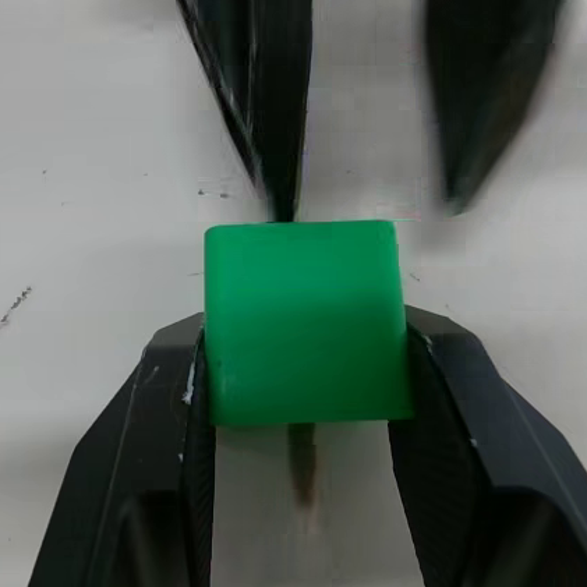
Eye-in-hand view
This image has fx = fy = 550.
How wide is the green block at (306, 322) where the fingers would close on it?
approximately 0.029 m
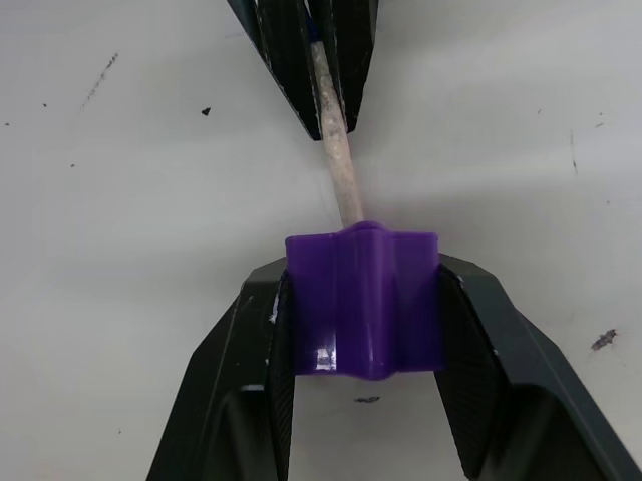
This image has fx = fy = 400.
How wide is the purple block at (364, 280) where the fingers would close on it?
approximately 0.029 m
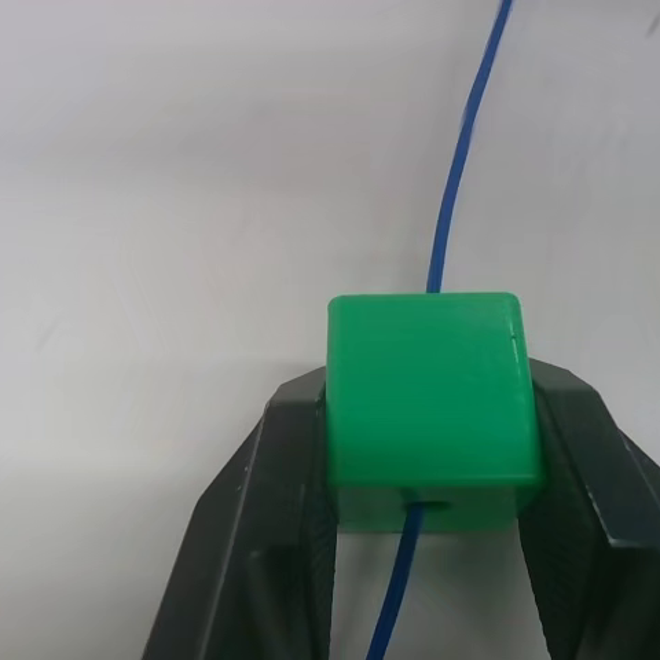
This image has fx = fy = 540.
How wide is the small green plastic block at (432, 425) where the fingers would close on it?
approximately 0.027 m
